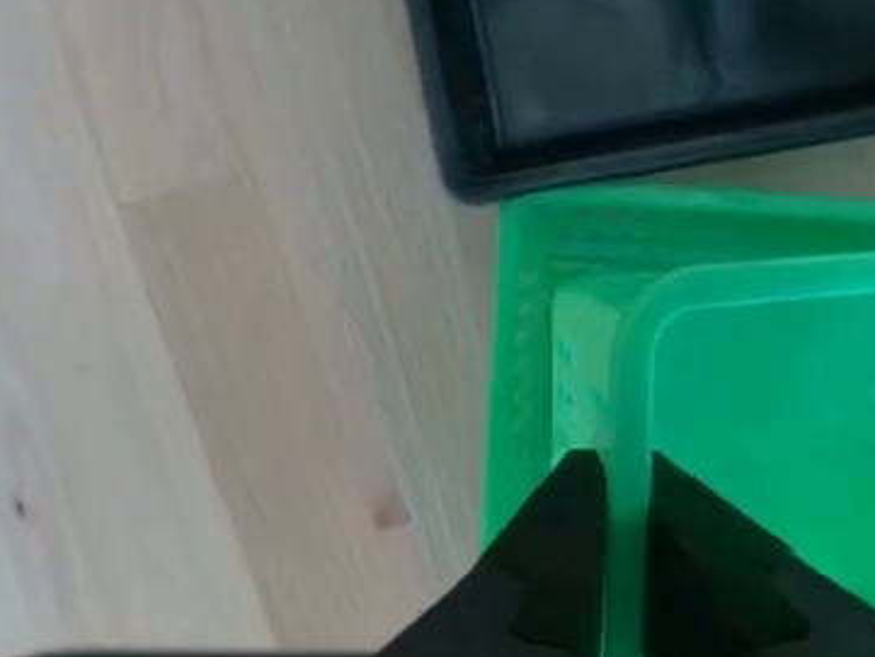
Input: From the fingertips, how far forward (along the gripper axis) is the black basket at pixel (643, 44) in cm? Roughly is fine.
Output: 14
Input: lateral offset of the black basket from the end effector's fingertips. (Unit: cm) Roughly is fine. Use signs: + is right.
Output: +2
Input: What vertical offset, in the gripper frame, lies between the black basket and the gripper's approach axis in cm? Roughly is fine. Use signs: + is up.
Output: +6
